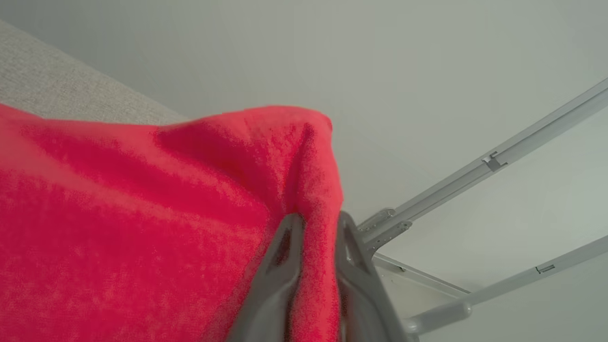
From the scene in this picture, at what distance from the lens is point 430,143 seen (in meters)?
0.700

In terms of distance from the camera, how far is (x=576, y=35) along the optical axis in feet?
1.826

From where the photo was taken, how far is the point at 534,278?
72.2cm

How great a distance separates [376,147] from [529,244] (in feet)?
1.978

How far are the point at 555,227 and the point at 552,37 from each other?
1.812 feet

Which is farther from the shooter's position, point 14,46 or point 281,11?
point 281,11

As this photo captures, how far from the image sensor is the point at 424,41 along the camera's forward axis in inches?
21.69

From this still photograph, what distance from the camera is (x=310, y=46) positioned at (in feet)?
1.779

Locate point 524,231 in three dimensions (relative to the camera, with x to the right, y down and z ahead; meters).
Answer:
(0.595, 0.164, 0.886)

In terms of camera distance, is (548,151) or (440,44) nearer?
(440,44)

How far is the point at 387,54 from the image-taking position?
0.561 meters

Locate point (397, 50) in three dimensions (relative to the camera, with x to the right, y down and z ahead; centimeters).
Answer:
(15.1, -19.5, 55.8)

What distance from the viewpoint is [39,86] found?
222 mm

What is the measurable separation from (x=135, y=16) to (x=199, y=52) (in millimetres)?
96

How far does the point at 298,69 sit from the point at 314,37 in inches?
2.22

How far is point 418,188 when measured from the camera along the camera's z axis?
0.800 meters

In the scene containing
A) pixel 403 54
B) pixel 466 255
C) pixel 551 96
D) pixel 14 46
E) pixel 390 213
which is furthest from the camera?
pixel 466 255
